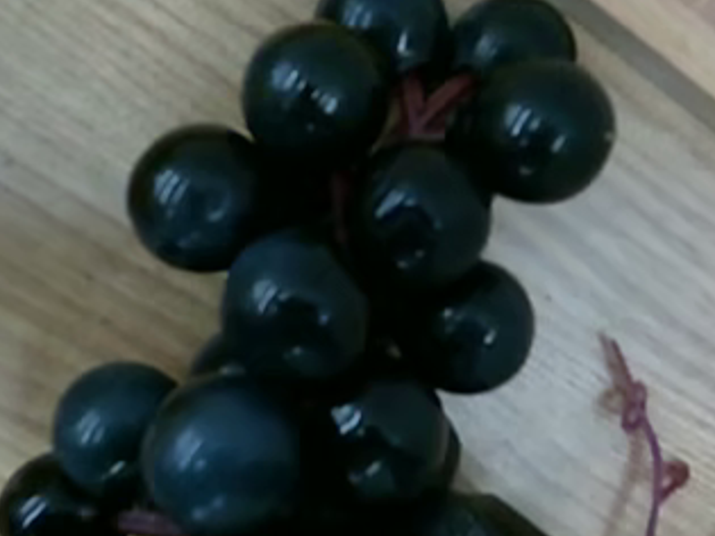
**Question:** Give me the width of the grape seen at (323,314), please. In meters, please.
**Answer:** 0.019 meters

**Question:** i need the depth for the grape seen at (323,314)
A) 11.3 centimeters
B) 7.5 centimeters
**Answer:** A)

